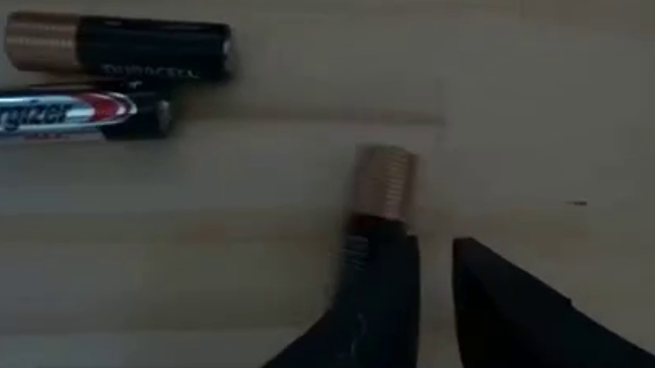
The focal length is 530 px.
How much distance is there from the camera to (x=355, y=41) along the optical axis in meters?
0.136

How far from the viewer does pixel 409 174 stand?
0.132m

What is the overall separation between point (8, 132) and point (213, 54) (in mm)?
48

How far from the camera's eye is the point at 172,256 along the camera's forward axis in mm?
134

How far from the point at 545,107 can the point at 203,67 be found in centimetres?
8.7

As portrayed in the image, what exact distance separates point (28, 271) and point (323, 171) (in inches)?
2.98

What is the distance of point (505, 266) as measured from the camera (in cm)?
8.4

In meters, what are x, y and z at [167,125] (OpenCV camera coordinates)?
(-0.037, -0.014, 0.127)

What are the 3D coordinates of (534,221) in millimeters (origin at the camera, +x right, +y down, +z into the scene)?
(53, 10, 130)

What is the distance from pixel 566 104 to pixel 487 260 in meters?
0.067

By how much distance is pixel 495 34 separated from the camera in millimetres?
134

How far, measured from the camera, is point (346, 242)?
130 millimetres

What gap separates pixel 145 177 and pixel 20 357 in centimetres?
5.1

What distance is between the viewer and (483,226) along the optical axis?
5.14 inches

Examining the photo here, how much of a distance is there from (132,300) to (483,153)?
9.5cm

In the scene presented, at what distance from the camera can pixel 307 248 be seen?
0.435 feet

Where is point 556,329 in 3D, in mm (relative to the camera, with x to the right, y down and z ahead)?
(28, 18, 62)

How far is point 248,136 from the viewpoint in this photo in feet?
0.446
